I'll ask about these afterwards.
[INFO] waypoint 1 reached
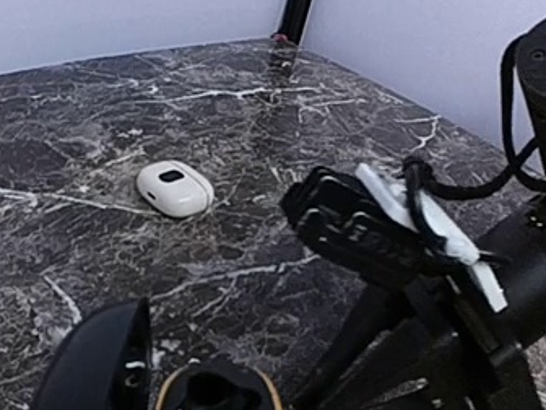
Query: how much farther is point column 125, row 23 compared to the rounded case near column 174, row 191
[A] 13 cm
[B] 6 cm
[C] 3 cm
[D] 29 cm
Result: D
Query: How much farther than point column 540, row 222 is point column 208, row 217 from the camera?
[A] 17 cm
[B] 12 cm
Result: A
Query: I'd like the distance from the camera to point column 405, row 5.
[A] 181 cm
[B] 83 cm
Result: B
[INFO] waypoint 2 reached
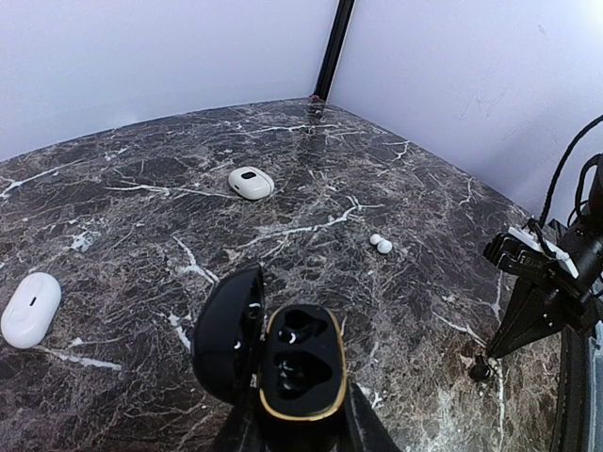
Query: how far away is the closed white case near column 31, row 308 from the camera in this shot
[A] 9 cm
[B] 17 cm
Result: B
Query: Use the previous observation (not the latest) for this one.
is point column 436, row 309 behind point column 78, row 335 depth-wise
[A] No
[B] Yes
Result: B
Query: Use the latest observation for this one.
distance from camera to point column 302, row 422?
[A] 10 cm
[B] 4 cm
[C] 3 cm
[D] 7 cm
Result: D
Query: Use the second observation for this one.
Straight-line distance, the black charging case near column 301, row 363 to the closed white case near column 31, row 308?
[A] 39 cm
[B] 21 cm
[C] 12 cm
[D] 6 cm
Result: B
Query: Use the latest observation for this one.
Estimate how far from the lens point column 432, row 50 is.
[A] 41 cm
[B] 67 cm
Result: B
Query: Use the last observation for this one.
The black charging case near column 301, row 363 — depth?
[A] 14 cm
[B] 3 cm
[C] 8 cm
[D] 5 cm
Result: C
